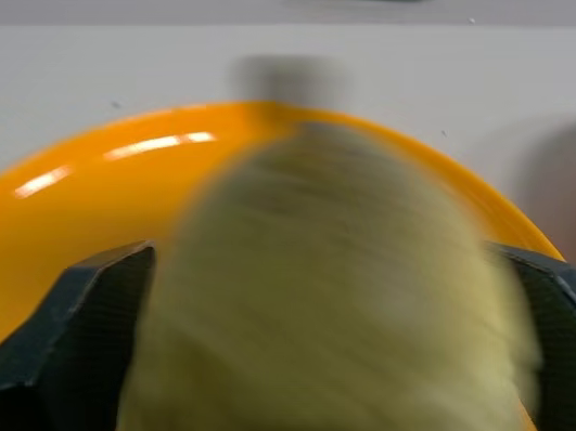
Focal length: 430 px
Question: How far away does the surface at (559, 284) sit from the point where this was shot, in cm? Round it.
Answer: It's about 7 centimeters away.

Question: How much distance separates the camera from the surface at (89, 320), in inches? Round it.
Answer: 3 inches or so.

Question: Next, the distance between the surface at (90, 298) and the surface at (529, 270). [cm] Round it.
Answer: Just about 8 centimeters.

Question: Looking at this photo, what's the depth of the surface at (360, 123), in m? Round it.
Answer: That's 0.17 meters.

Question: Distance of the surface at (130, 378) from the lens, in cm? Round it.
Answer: About 8 centimeters from the camera.

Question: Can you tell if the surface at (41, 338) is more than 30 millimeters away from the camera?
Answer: Yes

